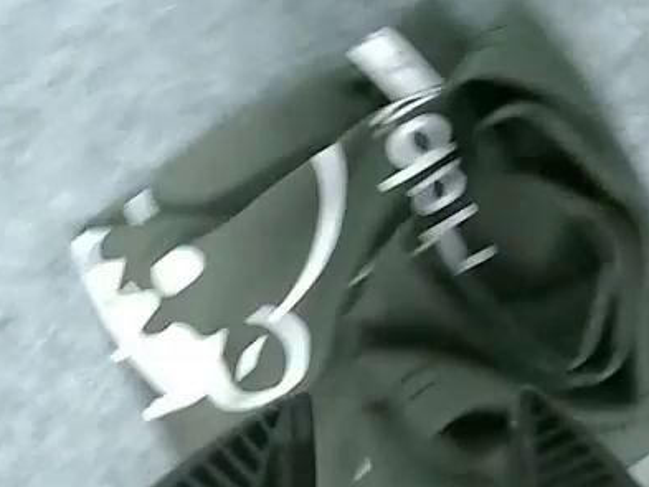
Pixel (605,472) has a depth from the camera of 0.103 m.
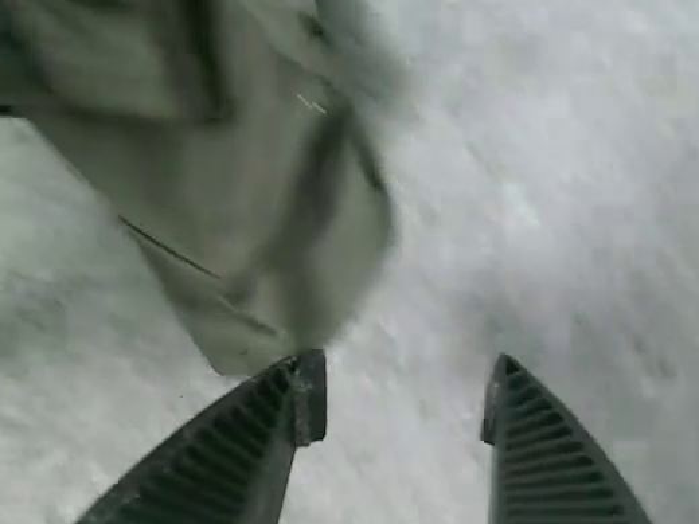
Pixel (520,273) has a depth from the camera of 0.211 m.
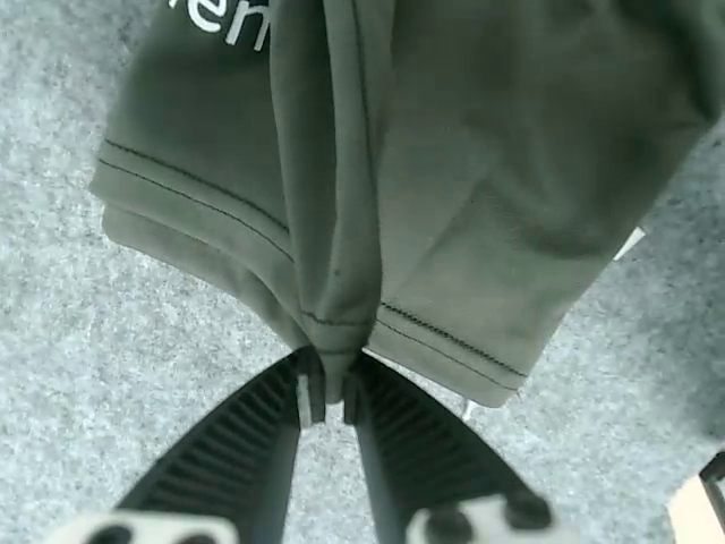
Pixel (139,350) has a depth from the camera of 0.207 m.
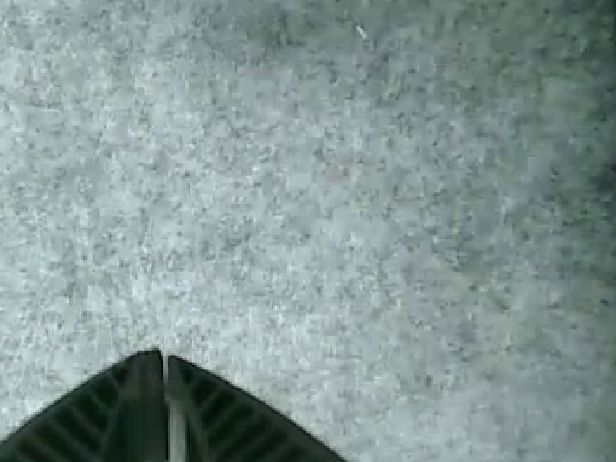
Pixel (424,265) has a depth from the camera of 0.207 m.
